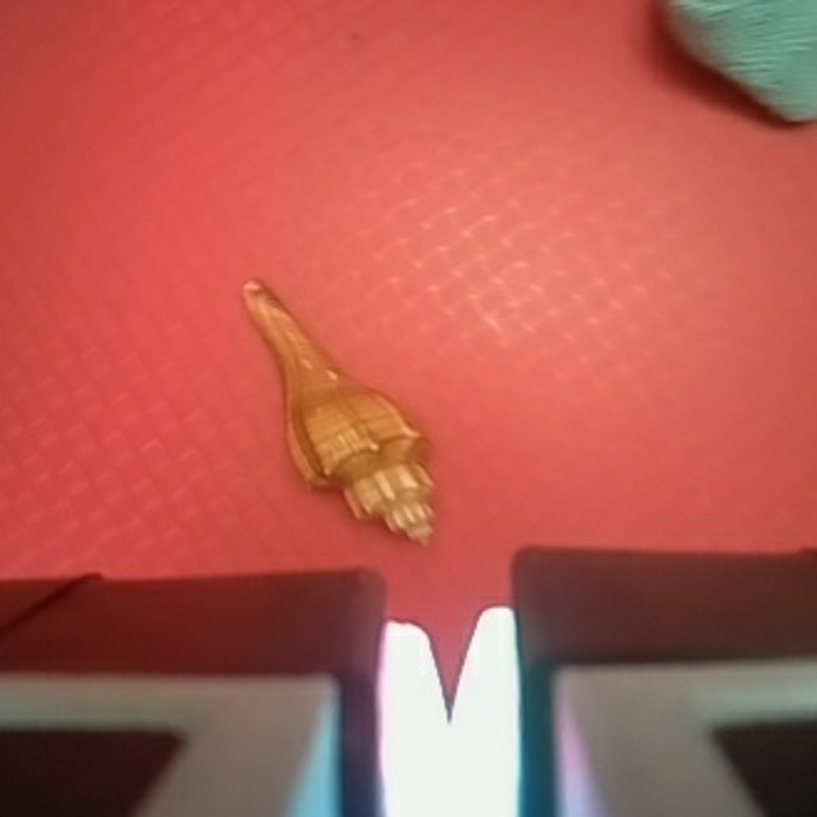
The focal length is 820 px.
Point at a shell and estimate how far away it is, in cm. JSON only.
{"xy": [351, 440], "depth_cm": 21.2}
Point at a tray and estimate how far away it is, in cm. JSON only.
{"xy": [224, 18], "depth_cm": 24.9}
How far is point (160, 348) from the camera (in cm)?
24.3
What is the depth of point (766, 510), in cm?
23.7
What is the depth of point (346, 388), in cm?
22.3
